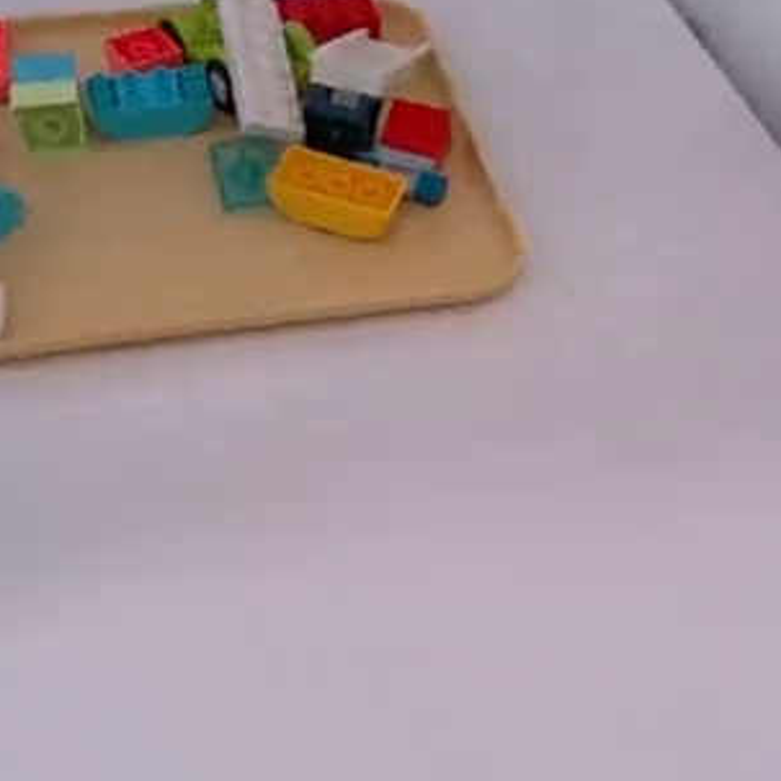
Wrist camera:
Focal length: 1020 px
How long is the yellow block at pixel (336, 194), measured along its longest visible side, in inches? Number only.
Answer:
2.5
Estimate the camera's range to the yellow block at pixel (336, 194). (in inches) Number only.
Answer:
19.6
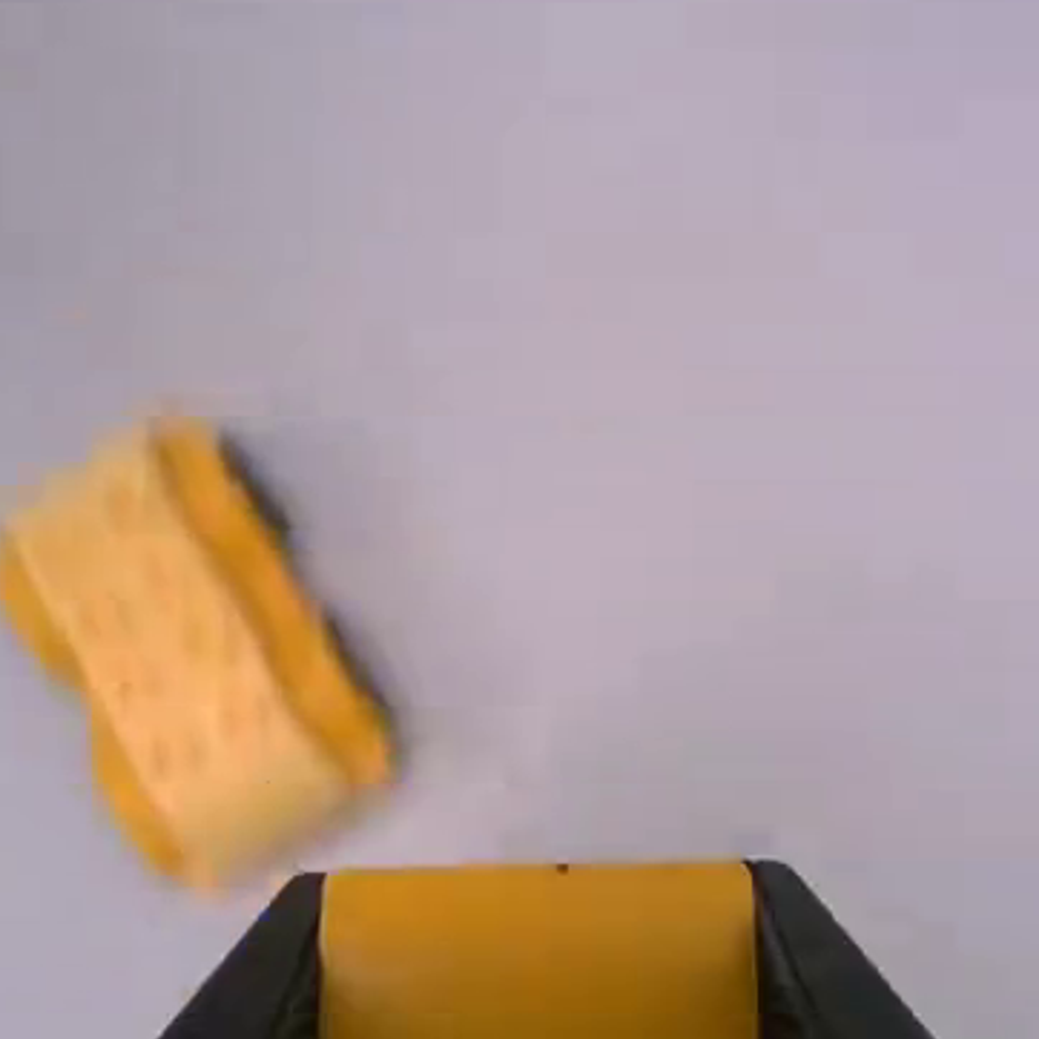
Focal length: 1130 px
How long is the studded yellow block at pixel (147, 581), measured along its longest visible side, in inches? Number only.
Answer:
3.5
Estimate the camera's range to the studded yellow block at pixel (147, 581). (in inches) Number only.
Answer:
8.9
